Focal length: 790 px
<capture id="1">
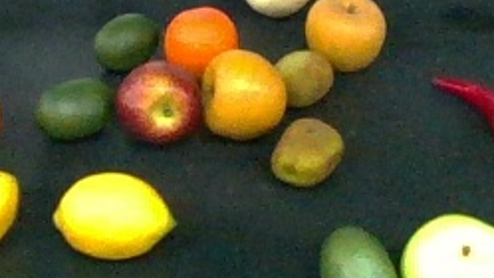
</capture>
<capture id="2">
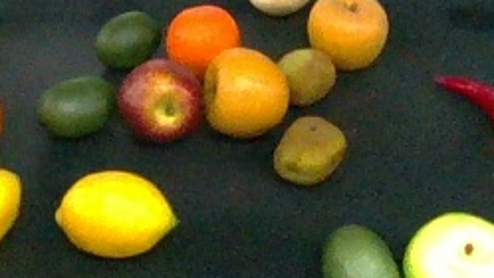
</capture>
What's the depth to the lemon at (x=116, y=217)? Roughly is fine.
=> Along the camera's viewing axis, the lemon at (x=116, y=217) is 62cm out.
